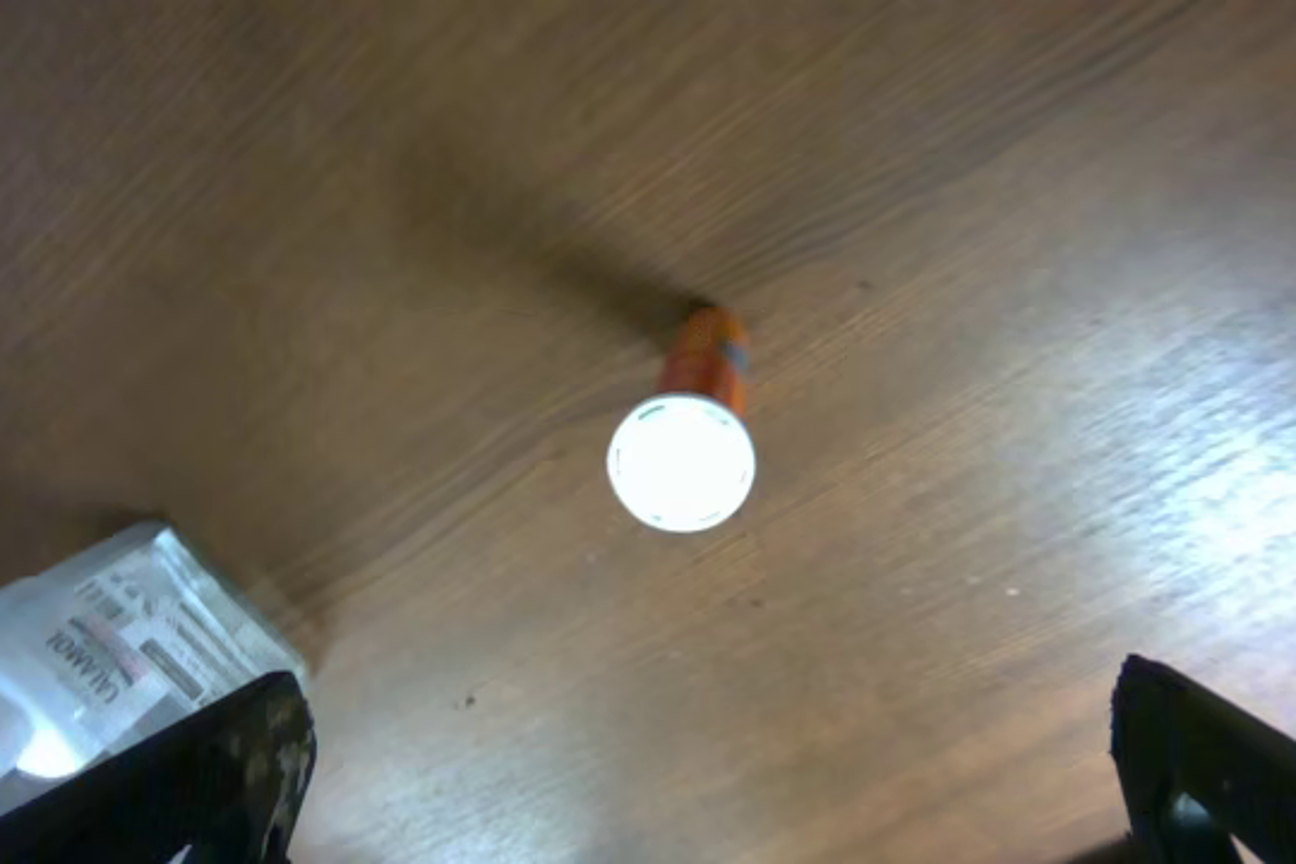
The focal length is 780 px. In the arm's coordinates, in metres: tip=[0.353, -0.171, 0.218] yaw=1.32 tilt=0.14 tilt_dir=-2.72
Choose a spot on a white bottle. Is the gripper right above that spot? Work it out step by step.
White bottle: at (73, 661)
Where the gripper would land: (718, 453)
Gap right in the image: about -0.239 m
Gap up in the image: about -0.108 m
Image right, in the arm's axes = (cos(yaw), sin(yaw)) = (cos(1.32), sin(1.32)) = (0.248, 0.969)
Image up, in the arm's axes = (-sin(yaw), cos(yaw)) = (-0.969, 0.248)
Move = gap right * image right + gap up * image up = -0.239 * (0.248, 0.969) + (-0.108) * (-0.969, 0.248) = (0.045, -0.258) m
New position = tip + move = (0.353, -0.171) + (0.045, -0.258) = (0.398, -0.429) m
Length of the move = sqrt(0.045^2 + (-0.258)^2) = 0.262 m
Lined up (within 0.02 m)? 0.262 >= 0.02, so no
